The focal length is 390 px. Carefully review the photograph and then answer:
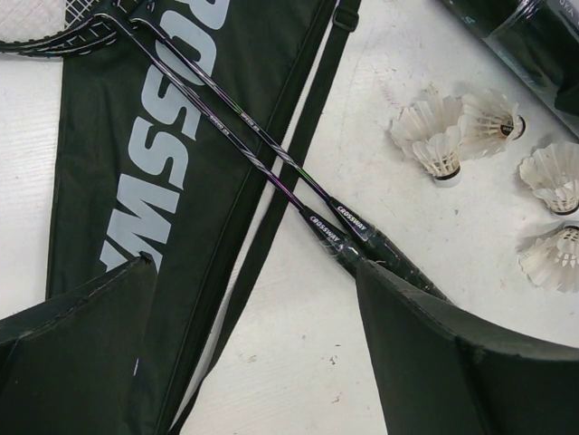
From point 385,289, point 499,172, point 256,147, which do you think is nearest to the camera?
point 385,289

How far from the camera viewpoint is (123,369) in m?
0.120

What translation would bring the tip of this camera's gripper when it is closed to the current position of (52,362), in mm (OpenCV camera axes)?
(-37, 12, -69)

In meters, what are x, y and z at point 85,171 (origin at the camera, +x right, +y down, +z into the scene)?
(-0.159, -0.036, 0.294)

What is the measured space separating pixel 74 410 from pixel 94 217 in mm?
239

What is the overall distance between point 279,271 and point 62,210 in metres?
0.188

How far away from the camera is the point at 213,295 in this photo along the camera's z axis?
0.338 meters

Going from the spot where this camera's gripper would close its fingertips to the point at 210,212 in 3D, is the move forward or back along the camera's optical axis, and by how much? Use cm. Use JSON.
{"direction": "forward", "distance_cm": 18.0}

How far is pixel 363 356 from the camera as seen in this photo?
0.403m

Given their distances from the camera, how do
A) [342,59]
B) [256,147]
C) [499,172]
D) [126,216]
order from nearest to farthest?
[126,216] → [256,147] → [342,59] → [499,172]

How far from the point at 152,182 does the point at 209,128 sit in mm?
65

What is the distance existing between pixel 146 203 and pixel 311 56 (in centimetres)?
19.0

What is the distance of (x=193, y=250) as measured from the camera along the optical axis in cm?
32.6

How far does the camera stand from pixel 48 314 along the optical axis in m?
0.088

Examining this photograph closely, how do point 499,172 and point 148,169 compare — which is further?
point 499,172

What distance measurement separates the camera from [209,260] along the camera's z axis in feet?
1.089

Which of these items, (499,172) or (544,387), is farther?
(499,172)

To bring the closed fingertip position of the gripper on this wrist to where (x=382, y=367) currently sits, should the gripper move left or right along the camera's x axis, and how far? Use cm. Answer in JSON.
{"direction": "right", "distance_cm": 4.2}

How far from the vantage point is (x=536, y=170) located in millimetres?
445

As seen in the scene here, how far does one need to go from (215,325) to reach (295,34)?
0.857ft

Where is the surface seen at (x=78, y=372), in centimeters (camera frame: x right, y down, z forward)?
(-5.1, 3.8, 9.1)

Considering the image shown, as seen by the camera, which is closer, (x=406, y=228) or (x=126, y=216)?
(x=126, y=216)

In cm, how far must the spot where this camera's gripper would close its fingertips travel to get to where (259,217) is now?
20.1

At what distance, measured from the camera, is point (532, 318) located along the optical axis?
1.564ft

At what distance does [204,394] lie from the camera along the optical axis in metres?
0.352

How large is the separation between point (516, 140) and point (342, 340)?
0.286m

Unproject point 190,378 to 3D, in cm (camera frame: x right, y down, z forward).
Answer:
(-8.9, 14.3, 34.2)
